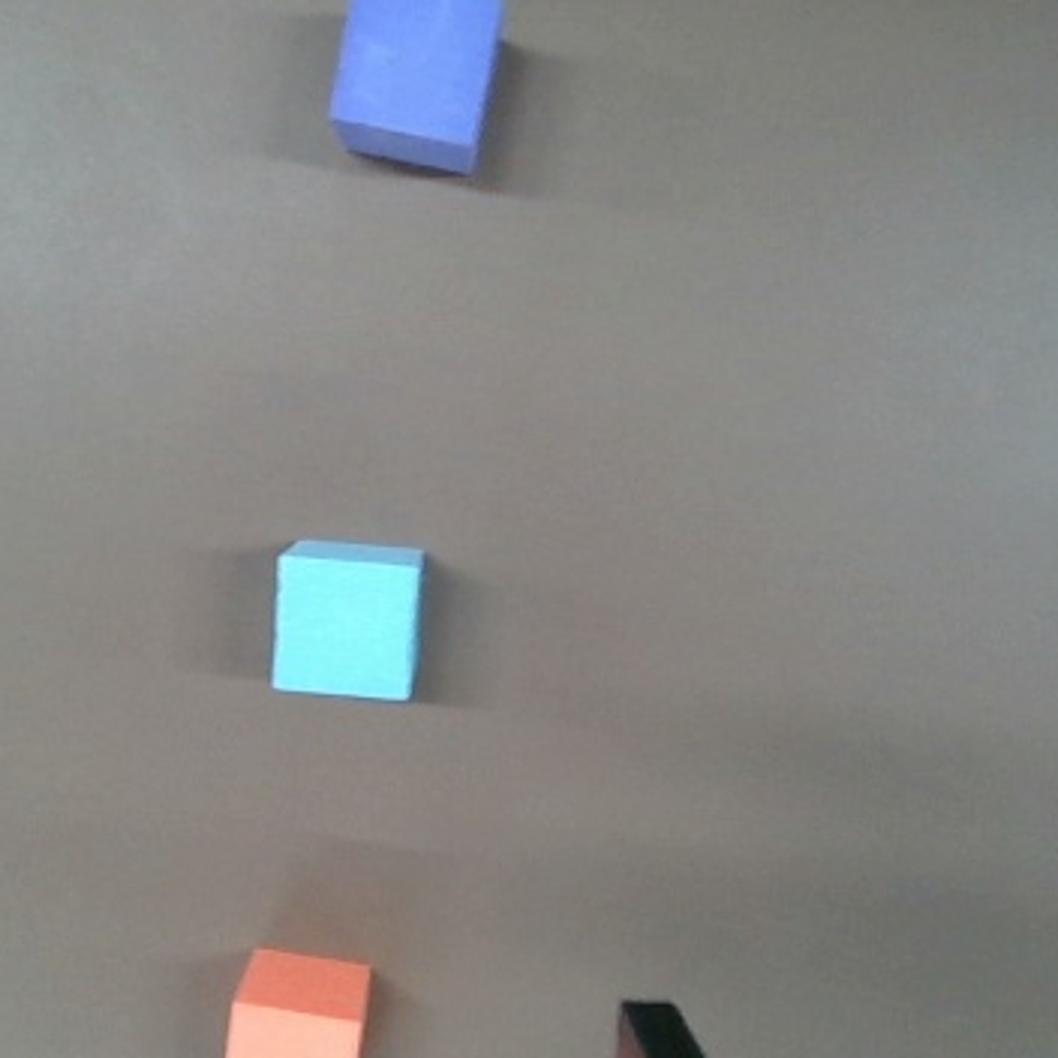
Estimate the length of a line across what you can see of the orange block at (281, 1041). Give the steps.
Actual span ≈ 6.1 cm
Opposite edges: (230, 1034), (358, 1052)
Apparent span = √((358 − 230)² + (1052 − 1034)²) = 129 px
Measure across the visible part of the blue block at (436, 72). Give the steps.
Actual span ≈ 6.2 cm
Opposite edges: (339, 54), (490, 83)
Apparent span = √((490 − 339)² + (83 − 54)²) = 154 px
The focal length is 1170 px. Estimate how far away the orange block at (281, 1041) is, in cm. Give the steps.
Distance = focal length × actual span ÷ apparent span = 1170 × 6.1 ÷ 129 = 55.3 cm
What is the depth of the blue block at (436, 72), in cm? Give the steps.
Distance = focal length × actual span ÷ apparent span = 1170 × 6.2 ÷ 154 = 47.1 cm
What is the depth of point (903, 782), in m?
0.560
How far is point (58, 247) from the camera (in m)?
0.548
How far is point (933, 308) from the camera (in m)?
0.522
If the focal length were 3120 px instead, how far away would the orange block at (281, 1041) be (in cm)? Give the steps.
Distance = focal length × actual span ÷ apparent span = 3120 × 6.1 ÷ 129 = 147.5 cm
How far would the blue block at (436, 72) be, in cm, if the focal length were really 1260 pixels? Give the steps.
Distance = focal length × actual span ÷ apparent span = 1260 × 6.2 ÷ 154 = 50.7 cm
